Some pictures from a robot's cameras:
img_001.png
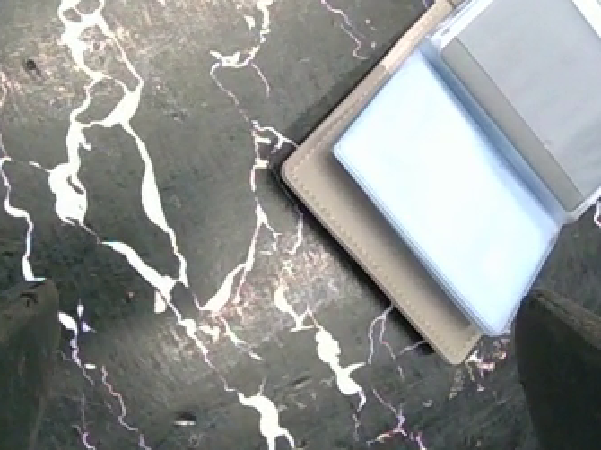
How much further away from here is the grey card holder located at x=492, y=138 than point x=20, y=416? 171 mm
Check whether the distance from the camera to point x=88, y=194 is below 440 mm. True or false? true
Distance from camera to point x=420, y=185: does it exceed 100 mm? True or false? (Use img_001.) true
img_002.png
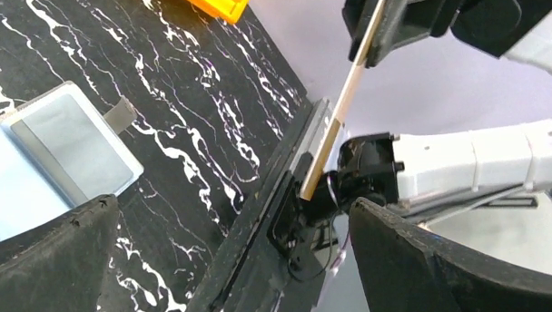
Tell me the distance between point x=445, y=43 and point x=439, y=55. 23 mm
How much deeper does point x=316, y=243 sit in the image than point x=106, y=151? 245 mm
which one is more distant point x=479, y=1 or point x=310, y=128 point x=310, y=128
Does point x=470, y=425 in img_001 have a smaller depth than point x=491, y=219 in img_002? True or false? true
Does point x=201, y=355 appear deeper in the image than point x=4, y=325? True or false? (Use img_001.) true
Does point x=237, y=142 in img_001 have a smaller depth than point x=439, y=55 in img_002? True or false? true
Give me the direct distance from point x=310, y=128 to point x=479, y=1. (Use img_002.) 414 mm
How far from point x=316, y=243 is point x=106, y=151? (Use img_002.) 336 mm
